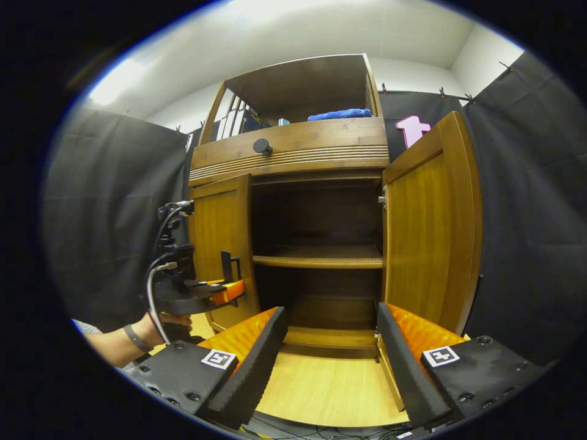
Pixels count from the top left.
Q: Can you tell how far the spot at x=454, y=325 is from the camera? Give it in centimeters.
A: About 11.0 cm.
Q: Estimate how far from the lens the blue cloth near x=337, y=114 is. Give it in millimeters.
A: 465 mm from the camera.
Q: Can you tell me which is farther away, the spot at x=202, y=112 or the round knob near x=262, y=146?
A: The spot at x=202, y=112 is the farther one.
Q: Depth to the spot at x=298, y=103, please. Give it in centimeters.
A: About 85.1 cm.
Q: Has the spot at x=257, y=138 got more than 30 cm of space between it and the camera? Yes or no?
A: yes
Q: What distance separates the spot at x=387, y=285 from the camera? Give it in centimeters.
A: Estimated at 37.4 cm.
